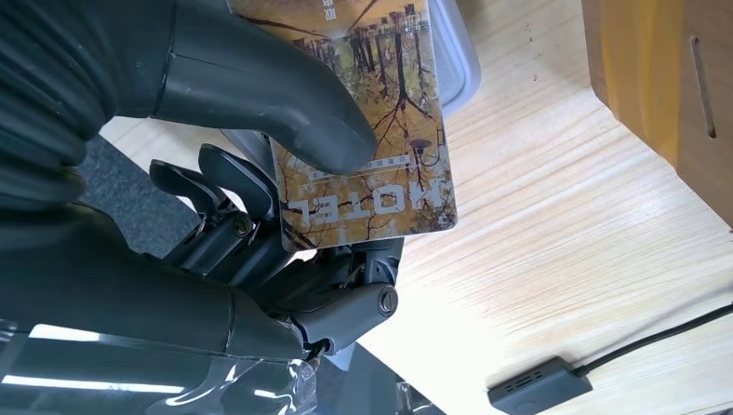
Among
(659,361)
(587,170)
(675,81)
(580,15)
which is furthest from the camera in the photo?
(659,361)

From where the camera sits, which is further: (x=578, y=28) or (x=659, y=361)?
(x=659, y=361)

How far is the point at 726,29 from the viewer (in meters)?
0.087

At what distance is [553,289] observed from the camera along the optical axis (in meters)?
0.265

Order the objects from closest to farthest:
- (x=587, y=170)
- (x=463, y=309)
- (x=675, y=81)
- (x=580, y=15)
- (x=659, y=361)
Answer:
(x=675, y=81) < (x=580, y=15) < (x=587, y=170) < (x=463, y=309) < (x=659, y=361)

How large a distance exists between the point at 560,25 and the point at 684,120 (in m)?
0.063

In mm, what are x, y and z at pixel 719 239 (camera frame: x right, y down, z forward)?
(220, 20, 250)

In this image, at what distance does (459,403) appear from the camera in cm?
35.3

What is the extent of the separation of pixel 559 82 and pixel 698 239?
164 millimetres

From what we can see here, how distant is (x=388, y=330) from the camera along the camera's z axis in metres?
0.273

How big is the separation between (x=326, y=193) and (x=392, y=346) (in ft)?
0.621

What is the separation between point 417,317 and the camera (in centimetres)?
26.7

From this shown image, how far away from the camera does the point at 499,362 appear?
12.45 inches

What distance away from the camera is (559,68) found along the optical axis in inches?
6.54

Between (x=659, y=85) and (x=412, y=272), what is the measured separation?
15.3cm

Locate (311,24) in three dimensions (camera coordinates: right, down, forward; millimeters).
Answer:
(-16, -52, 115)

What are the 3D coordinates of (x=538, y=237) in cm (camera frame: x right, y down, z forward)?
(9.9, 1.7, 23.1)

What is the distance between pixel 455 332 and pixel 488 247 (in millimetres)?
84

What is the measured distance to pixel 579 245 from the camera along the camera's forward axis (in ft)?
0.783

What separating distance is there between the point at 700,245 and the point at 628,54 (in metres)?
0.189

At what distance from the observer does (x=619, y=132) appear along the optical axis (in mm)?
190

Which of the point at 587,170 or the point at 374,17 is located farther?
the point at 587,170

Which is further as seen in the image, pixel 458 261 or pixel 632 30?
pixel 458 261
